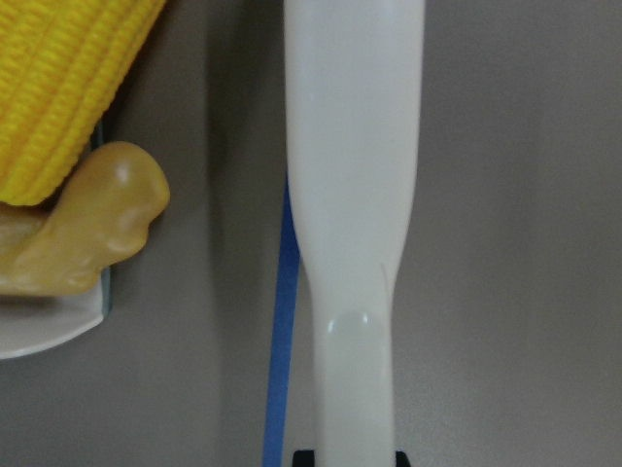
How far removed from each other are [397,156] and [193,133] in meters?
0.113

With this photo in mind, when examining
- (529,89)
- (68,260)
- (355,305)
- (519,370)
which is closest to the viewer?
(355,305)

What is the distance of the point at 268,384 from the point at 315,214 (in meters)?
0.136

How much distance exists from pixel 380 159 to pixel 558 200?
0.475ft

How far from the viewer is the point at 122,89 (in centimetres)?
19.5

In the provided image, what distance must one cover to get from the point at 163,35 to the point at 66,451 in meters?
0.206

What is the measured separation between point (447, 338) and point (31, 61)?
214 millimetres

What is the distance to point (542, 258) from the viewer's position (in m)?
0.225

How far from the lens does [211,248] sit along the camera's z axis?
211 millimetres

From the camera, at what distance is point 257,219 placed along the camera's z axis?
21.0 centimetres

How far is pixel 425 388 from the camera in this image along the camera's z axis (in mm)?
234

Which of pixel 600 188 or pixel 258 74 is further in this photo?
pixel 600 188

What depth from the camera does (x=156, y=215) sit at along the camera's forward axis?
0.676ft

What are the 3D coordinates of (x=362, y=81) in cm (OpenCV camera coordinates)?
(1.3, -3.9, 11.6)

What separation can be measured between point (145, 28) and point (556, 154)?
0.625ft

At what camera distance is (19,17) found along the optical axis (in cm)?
15.0

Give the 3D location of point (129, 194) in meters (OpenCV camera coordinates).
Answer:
(-0.073, -0.015, 0.181)

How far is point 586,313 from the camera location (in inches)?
9.19

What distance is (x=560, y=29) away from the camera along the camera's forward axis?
0.673 ft

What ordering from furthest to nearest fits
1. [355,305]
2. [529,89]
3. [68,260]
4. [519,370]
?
[519,370], [529,89], [68,260], [355,305]

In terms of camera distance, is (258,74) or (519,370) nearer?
(258,74)

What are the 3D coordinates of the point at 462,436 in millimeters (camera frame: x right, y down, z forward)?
(80, 110, 241)

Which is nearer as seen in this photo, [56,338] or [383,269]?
[383,269]
